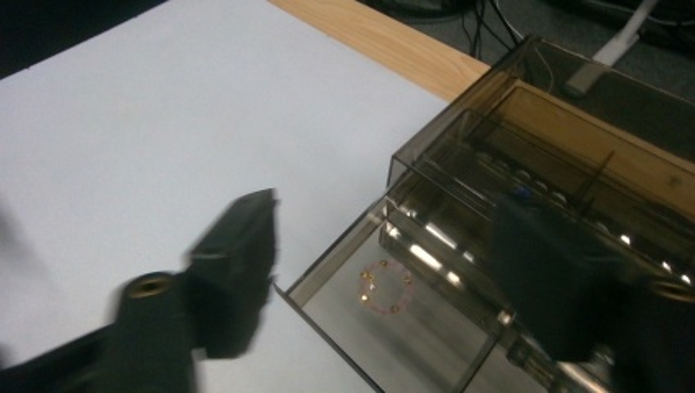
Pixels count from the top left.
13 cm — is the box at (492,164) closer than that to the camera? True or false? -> false
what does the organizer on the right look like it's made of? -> Smoky transparent plastic, maybe acrylic
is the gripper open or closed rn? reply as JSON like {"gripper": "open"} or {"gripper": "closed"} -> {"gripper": "open"}
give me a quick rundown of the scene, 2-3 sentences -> A smoky see-through organizer sits on a white surface with a light wood edge, and one of its drawers or trays sticks out with a thin pinkish ring-shaped piece of jewelry with gold-coloured beads in it. Two dark, blurry gripper fingers are in the foreground. Some cables and a white plug or connector are visible in the dim background at the top right.
